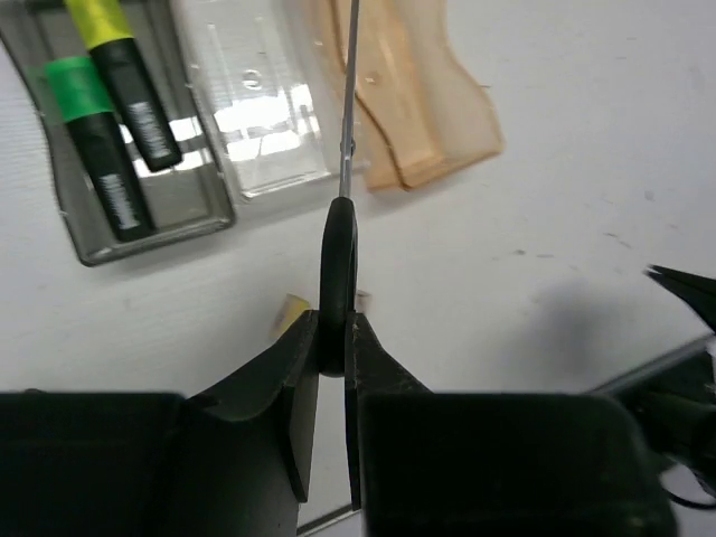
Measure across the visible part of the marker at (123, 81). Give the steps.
Real span ≈ 2.6 cm
Opposite edges: (107, 89), (147, 70)
Span in pixels = sqrt((147 - 107)^2 + (89 - 70)^2) = 44 px
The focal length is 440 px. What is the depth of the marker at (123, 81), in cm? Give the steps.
Distance from the camera = focal length * real span / span in pixels = 440 * 2.6 / 44 = 26.0 cm
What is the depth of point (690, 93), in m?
0.427
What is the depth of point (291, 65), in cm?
30.2
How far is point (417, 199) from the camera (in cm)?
34.3
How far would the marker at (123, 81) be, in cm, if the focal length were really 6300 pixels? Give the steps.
Distance from the camera = focal length * real span / span in pixels = 6300 * 2.6 / 44 = 372.3 cm
